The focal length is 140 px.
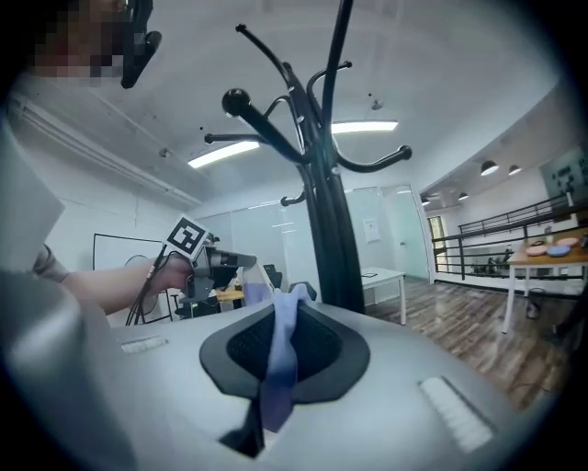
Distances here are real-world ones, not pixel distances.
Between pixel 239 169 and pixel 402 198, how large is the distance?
381.8 cm

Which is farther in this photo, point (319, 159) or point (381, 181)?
point (381, 181)

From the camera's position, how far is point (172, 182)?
2427 mm

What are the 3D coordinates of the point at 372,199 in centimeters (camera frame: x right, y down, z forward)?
(166.8, -67.4, 259.9)

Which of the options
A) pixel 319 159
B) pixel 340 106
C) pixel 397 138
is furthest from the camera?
pixel 397 138

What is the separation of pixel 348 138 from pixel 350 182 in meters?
0.928

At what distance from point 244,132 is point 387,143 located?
2.989 m

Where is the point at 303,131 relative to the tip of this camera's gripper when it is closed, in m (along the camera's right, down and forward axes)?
(0.024, -0.196, 0.065)

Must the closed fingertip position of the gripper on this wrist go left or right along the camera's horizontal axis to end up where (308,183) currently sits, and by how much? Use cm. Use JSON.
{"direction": "right", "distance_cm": 2.7}

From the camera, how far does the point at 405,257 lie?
8.025 feet

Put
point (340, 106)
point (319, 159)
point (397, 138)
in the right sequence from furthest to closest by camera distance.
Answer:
point (397, 138), point (340, 106), point (319, 159)

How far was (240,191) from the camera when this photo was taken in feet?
9.743

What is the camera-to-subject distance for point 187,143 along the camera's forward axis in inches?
85.65

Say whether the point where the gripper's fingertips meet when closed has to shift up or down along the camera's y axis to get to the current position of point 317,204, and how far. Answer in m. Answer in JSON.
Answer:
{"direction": "up", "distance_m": 0.084}

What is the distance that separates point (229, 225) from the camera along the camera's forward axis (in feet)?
9.427

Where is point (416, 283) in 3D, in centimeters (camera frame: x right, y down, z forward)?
(284.9, 118.9, 242.8)

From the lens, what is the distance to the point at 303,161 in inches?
6.12

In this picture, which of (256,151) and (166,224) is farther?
(256,151)

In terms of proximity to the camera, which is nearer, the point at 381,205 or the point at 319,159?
the point at 319,159

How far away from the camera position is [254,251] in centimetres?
273.7

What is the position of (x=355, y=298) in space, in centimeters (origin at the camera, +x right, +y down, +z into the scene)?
(6.6, 7.0, 13.0)

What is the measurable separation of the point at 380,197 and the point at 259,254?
2780 millimetres

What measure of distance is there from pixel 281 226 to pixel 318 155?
2613 mm

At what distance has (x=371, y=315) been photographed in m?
1.897

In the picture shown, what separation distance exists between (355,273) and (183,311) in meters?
3.004

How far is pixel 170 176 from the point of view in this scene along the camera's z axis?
2.345 metres

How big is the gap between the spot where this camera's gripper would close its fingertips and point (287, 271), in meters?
2.606
